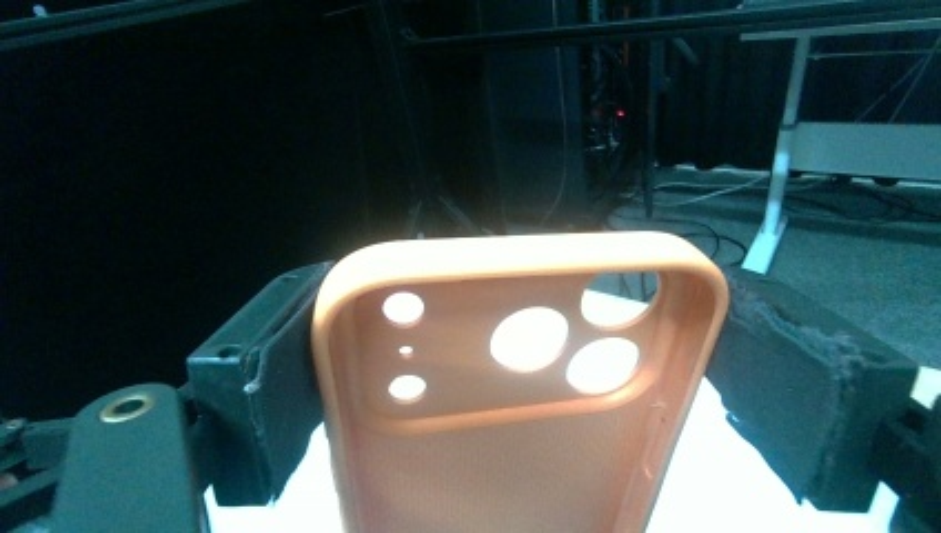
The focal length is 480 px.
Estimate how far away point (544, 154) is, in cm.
157.6
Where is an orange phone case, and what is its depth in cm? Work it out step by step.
Position in the image: (491, 438)
Edges: (321, 387), (700, 379)
Size in pixels = √((700 - 321)² + (387 - 379)²) = 379 px
Actual size ≈ 6.7 cm
Depth = focal length × actual size / size in pixels = 480 × 6.7 / 379 = 8.5 cm
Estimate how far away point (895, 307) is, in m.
1.269
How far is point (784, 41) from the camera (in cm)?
167.0
